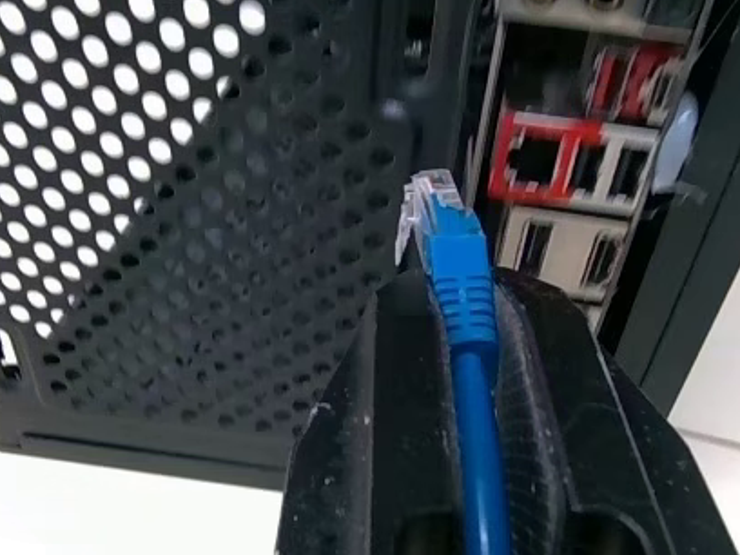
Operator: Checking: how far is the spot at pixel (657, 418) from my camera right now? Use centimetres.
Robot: Maybe 6.7 cm.
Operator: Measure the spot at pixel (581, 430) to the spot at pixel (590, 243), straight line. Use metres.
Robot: Just about 0.106 m.
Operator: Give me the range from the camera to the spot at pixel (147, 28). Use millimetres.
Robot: The depth is 137 mm.
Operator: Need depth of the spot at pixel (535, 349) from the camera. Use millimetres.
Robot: Depth: 72 mm.
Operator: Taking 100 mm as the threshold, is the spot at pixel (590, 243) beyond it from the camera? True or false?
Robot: True
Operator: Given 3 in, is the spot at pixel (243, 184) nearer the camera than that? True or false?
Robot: False
